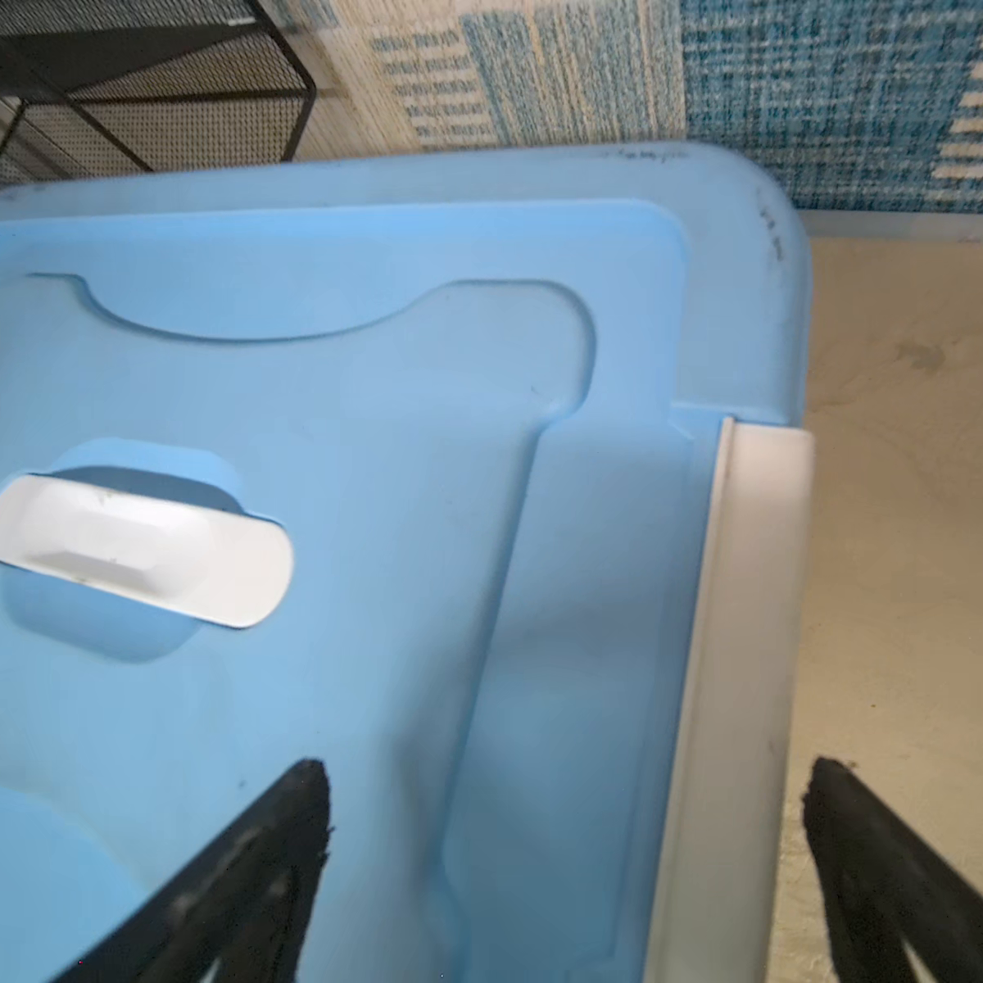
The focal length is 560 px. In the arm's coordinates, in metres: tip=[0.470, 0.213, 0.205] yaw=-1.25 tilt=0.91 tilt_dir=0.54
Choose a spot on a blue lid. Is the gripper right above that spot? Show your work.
Blue lid: at (437, 360)
Spot straight below the gripper: (578, 794)
Gap right in the picture ≈ -0.033 m
Gap up in the picture ≈ 0.093 m
Picture right, in the arm's axes = (cos(yaw), sin(yaw)) = (cos(-1.25), sin(-1.25)) = (0.315, -0.949)
Picture up, in the arm's axes = (-sin(yaw), cos(yaw)) = (0.949, 0.315)
Move = gap right × picture right + gap up × picture up = -0.033 × (0.315, -0.949) + 0.093 × (0.949, 0.315) = (0.078, 0.061) m
New position = tip + move = (0.470, 0.213) + (0.078, 0.061) = (0.548, 0.274) m
Distance to move = √(0.078² + 0.061²) = 0.099 m
Lined up (within 0.02 m)? 0.099 ≥ 0.02, so no
